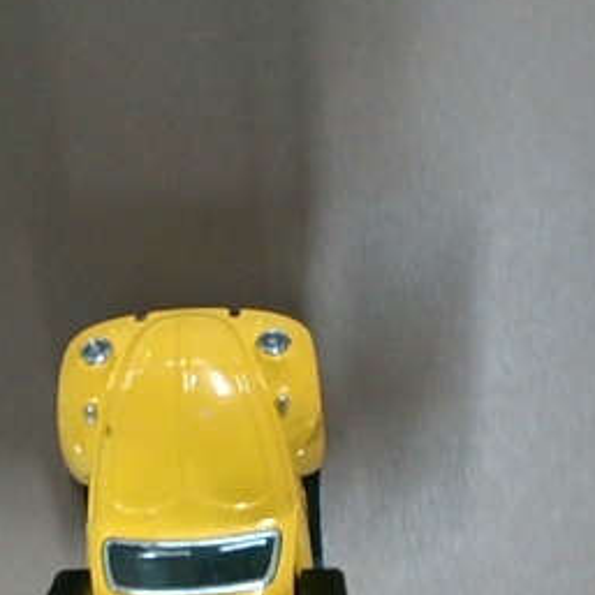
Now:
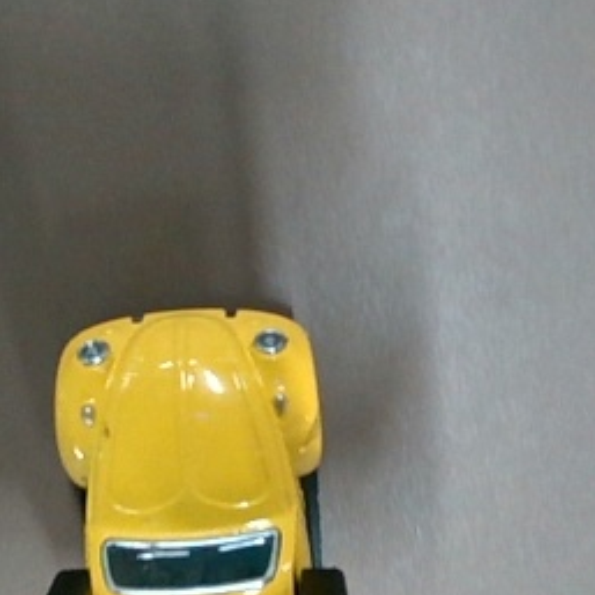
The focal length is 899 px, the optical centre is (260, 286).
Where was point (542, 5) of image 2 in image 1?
[590, 523]
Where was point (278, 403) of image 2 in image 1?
moved
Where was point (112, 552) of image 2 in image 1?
moved
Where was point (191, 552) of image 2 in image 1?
moved
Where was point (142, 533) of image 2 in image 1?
moved
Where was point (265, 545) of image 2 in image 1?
moved
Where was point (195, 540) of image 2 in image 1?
moved
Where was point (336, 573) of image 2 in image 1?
on the gripper
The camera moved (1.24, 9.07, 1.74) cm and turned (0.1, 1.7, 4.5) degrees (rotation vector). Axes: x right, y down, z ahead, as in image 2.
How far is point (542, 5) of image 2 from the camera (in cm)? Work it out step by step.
In image 1: (590, 523)
Lens distortion: small
Without the rotation = (590, 523) rotated by (-0.1, -1.7, -4.5) degrees = (578, 497)
Shift in y = 497 − 5 = 492 px
Pixels from centre = 497 − 286 = 211 px
Depth = (focal length × move down − pixels from centre × move ahead) / shift = (899 × 9.07 − 211 × 1.74) / 492 = (8153.93 − 367.14) / 492 = 7786.79 / 492 = 15.8 cm
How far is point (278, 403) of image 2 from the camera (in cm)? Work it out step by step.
In image 1: it moved, so can't triangulate
Depth ≈ 15.3 cm
